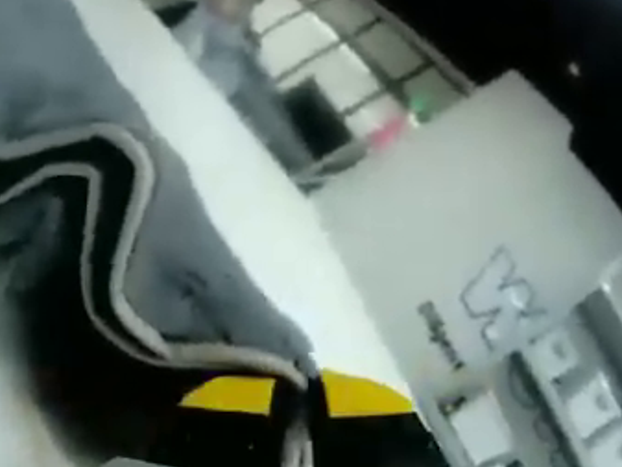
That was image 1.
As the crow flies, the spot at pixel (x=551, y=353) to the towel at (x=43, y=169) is 7.7 ft.
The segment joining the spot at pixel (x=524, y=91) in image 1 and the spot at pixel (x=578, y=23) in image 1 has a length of 2.7 ft.
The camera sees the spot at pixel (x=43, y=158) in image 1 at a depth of 0.3 ft.
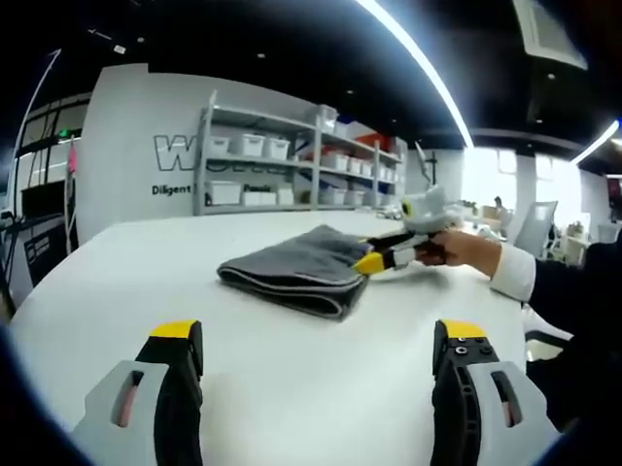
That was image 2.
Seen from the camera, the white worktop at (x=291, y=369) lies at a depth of 0.4 ft.
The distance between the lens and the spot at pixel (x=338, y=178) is 13.3 ft.
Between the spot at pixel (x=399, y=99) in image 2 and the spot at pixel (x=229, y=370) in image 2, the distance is 14.4 ft.
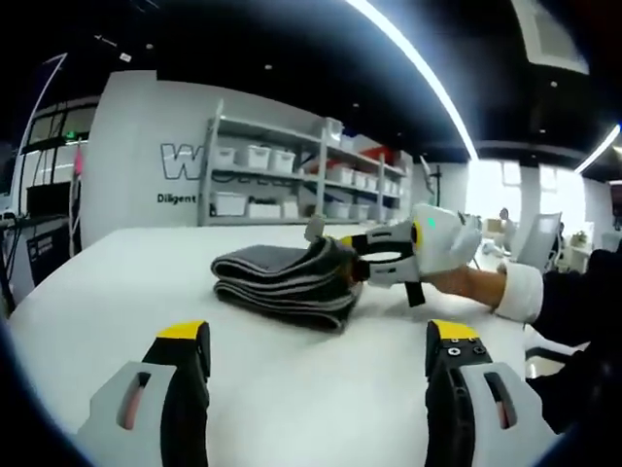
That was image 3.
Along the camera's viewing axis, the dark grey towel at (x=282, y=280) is 0.8 ft out.
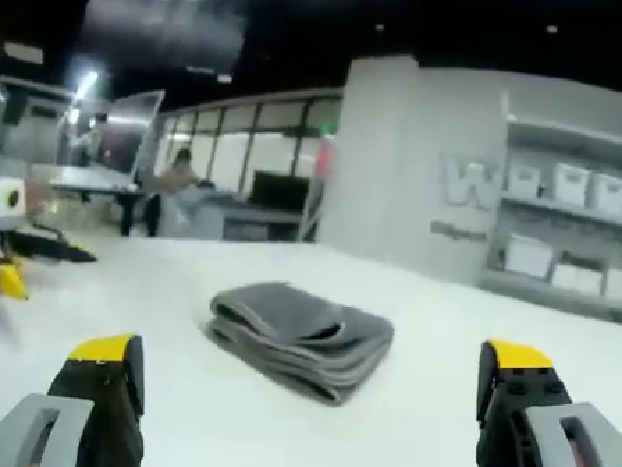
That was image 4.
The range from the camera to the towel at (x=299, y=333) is 1.0 ft.
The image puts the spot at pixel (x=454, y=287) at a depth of 3.0 ft.
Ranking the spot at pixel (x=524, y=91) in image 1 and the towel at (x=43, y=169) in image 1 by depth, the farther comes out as the spot at pixel (x=524, y=91) in image 1.
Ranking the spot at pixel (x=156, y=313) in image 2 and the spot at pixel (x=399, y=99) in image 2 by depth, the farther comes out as the spot at pixel (x=399, y=99) in image 2.
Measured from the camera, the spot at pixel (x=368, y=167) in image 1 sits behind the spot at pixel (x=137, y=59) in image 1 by 8.6 ft.
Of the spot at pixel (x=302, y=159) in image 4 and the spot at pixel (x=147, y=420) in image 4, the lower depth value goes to the spot at pixel (x=147, y=420) in image 4.
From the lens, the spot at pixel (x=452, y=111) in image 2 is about 8.3 ft away.
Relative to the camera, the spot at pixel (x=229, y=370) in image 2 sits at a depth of 0.4 ft.
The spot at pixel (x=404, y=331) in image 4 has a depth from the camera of 1.6 ft.
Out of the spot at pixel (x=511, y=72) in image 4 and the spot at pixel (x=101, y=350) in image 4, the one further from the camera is the spot at pixel (x=511, y=72) in image 4.
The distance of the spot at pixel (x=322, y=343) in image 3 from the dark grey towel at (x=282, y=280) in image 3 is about 0.3 ft.
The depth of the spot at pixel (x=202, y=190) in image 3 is 7.7 ft.
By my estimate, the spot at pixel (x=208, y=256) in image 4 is 2.3 ft from the camera.
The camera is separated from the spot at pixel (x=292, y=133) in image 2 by 9.7 ft.
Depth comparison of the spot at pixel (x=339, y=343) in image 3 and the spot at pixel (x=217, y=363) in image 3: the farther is the spot at pixel (x=339, y=343) in image 3.
